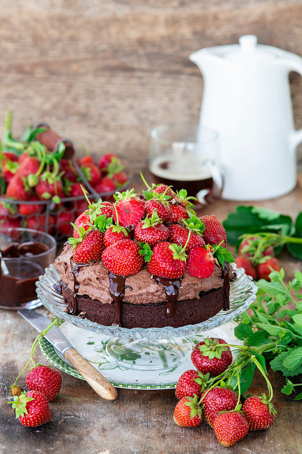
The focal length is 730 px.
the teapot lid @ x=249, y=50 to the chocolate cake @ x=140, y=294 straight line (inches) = 22.0
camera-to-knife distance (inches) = 28.6
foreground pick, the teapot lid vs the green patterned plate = green patterned plate
